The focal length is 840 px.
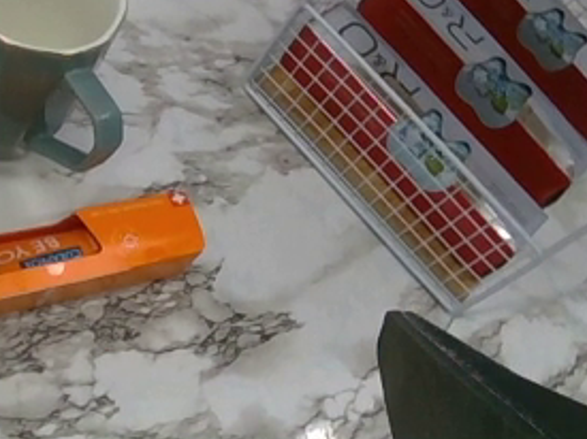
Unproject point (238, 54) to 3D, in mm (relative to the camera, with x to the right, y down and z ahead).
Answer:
(-38, -110, 556)

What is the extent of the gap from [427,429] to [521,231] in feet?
1.211

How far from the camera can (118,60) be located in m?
0.505

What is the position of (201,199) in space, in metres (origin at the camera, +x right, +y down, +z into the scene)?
(-0.054, -0.012, 0.487)

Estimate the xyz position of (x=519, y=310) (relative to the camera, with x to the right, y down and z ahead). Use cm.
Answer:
(14.6, 5.9, 56.9)

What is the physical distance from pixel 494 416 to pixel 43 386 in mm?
327

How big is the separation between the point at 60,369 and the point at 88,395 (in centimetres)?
1.8

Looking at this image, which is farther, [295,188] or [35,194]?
[295,188]

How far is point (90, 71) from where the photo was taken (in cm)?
36.5

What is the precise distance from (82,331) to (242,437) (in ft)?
0.324

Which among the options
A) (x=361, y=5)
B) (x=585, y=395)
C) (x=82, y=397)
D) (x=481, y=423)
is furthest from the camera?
(x=361, y=5)

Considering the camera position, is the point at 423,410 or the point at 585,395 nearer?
the point at 423,410

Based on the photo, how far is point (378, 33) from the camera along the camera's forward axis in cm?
59.7

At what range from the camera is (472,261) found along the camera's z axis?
50.9 centimetres

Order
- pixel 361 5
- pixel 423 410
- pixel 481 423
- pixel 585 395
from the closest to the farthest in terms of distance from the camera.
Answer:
pixel 481 423 < pixel 423 410 < pixel 585 395 < pixel 361 5

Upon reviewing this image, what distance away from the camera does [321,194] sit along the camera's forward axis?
0.533 m

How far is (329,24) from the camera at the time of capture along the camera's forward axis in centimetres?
52.7

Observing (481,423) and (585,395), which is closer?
(481,423)

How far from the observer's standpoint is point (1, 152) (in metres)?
0.417

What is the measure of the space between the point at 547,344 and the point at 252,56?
10.61 inches

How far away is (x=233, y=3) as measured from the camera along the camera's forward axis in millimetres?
578

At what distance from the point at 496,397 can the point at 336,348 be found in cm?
38.3

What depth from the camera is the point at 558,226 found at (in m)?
0.629
